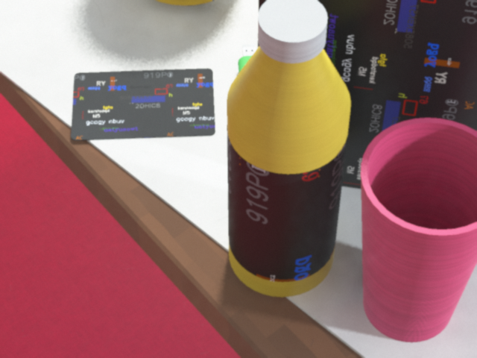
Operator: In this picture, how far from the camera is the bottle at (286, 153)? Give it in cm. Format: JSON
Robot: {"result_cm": 54.2}
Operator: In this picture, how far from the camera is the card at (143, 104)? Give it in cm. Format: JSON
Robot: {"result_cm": 72.2}
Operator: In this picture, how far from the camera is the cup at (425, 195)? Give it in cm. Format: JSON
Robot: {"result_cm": 60.4}
